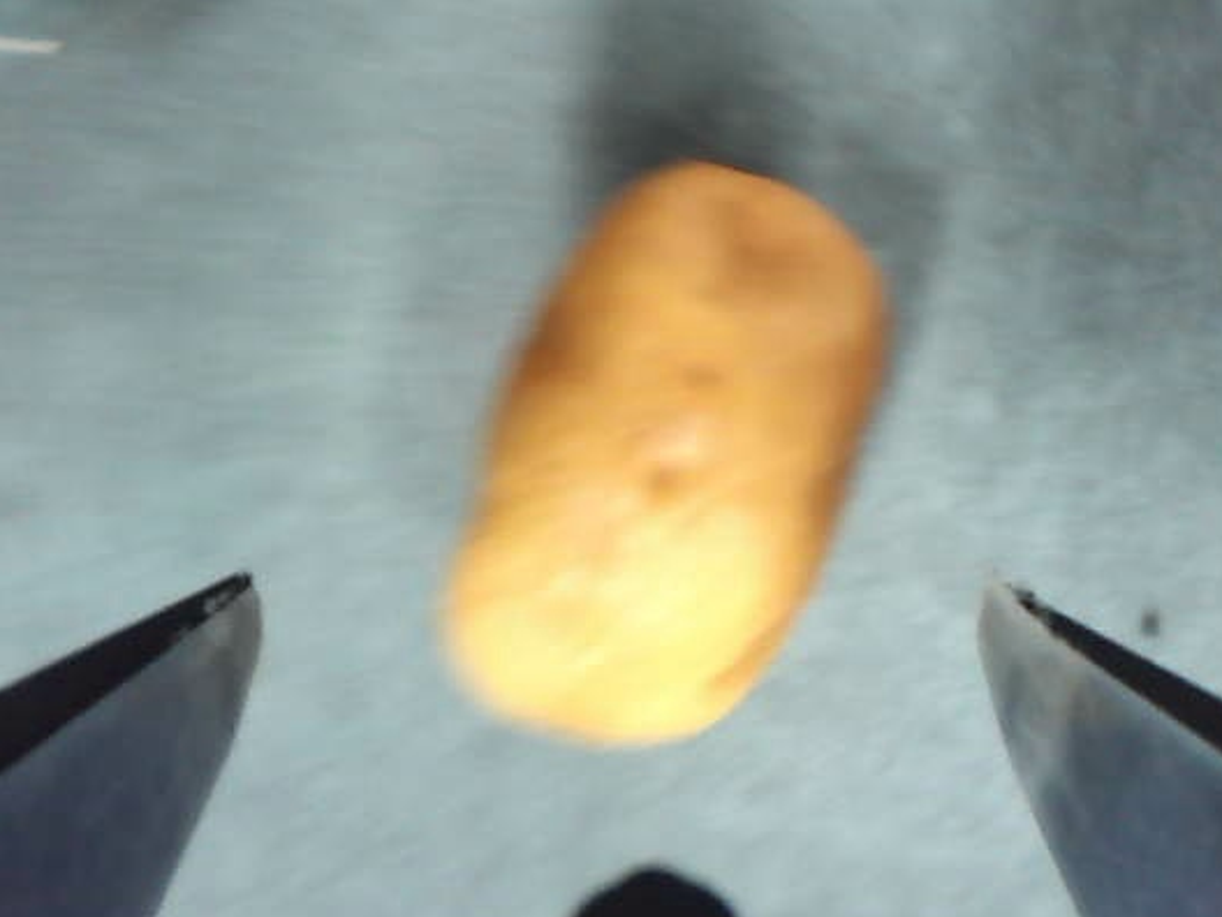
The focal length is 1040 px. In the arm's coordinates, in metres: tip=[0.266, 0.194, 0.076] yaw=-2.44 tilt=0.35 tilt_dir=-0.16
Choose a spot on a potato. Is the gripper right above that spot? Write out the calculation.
Potato: at (674, 457)
Where the gripper would land: (665, 570)
Offset right in the image ~ 0.001 m
Offset up in the image ~ 0.016 m
Image right, in the arm's axes = (cos(yaw), sin(yaw)) = (cos(-2.44), sin(-2.44)) = (-0.764, -0.645)
Image up, in the arm's axes = (-sin(yaw), cos(yaw)) = (0.645, -0.764)
Move = offset right * image right + offset up * image up = 0.001 * (-0.764, -0.645) + 0.016 * (0.645, -0.764) = (0.010, -0.013) m
New position = tip + move = (0.266, 0.194) + (0.010, -0.013) = (0.276, 0.181) m
Length of the move = sqrt(0.010**2 + (-0.013)**2) = 0.016 m
Lined up (within 0.02 m)? 0.016 < 0.02, so yes
